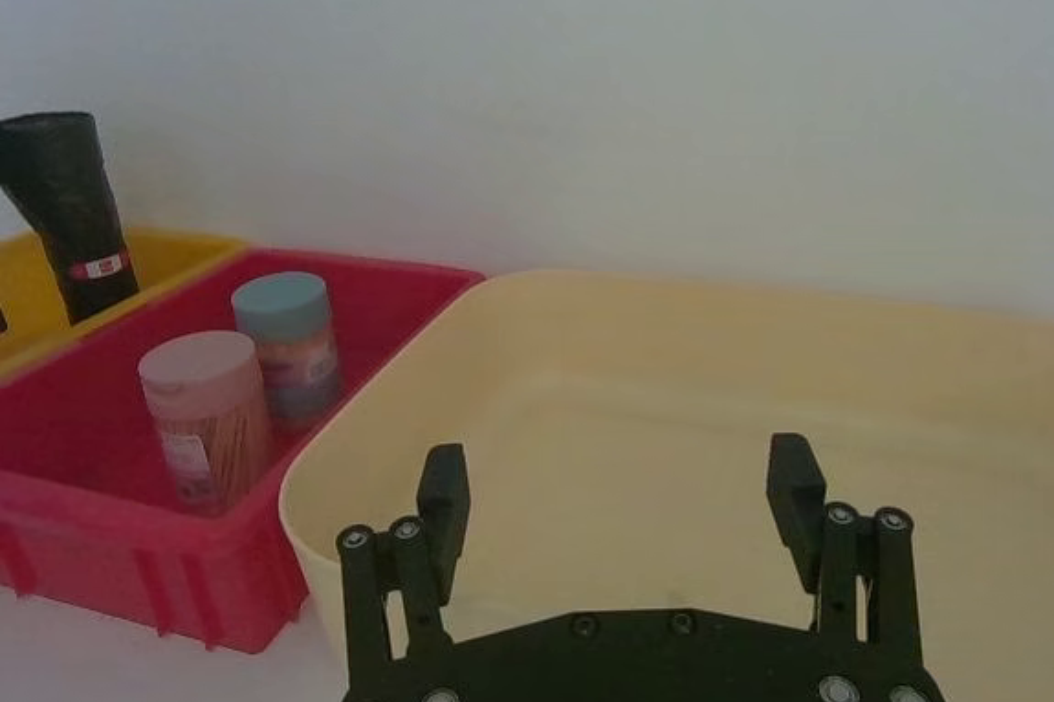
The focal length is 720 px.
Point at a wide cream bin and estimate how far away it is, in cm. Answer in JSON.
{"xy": [613, 405], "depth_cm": 43.0}
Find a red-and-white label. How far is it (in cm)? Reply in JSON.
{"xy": [107, 264], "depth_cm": 44.9}
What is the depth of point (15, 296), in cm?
50.8
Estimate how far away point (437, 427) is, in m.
0.373
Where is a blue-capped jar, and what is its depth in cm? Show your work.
Position in the image: (279, 308)
Endpoints: (274, 273), (307, 422)
Span in pixels = √((307 - 274)² + (422 - 273)²) = 153 px
True span ≈ 8.6 cm
Depth = focal length × true span / span in pixels = 720 × 8.6 / 153 = 40.5 cm
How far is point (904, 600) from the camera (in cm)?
13.0
